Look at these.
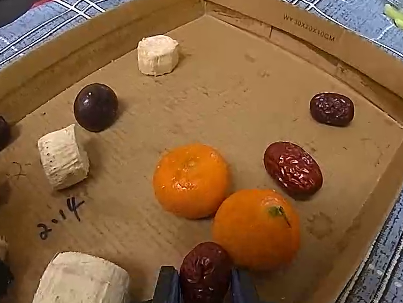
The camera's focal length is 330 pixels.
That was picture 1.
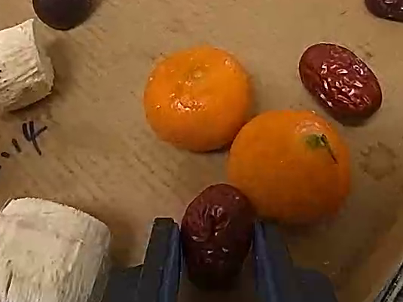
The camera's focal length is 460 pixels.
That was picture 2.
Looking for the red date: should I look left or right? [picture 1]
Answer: right
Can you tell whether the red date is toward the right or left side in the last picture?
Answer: right
